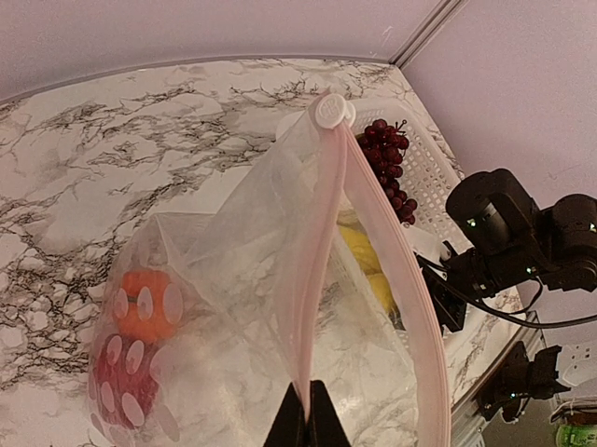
Query: Does the gap between the lens and the spot at pixel <484, 104> exceed 80 cm? Yes or no?
Result: No.
Query: Find the depth of the spot at pixel <219, 155>. Tell me briefly.
Result: 42.3 cm, roughly.
Query: Estimate the camera's range to the spot at pixel <130, 22>. Tell me briefly.
Result: The depth is 35.0 cm.
